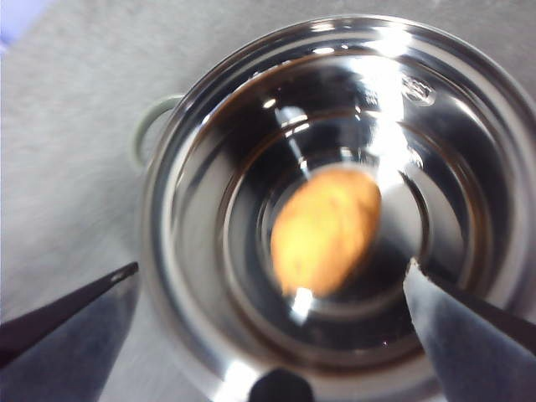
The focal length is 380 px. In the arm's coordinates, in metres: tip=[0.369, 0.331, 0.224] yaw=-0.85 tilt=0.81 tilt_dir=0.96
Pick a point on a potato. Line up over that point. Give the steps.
Potato: at (325, 230)
Spot straight below the gripper: (324, 321)
Gap right in the image ≈ 0.010 m
Gap up in the image ≈ 0.047 m
Image right, in the arm's axes = (cos(yaw), sin(yaw)) = (cos(-0.85), sin(-0.85)) = (0.660, -0.751)
Image up, in the arm's axes = (-sin(yaw), cos(yaw)) = (0.751, 0.660)
Move = gap right × image right + gap up × image up = 0.010 × (0.660, -0.751) + 0.047 × (0.751, 0.660) = (0.042, 0.024) m
Goal = tip + move = (0.369, 0.331) + (0.042, 0.024) = (0.411, 0.355) m
Length of the move = √(0.042² + 0.024²) = 0.048 m
Lined up before the move (within 0.02 m)? 0.048 ≥ 0.02, so no
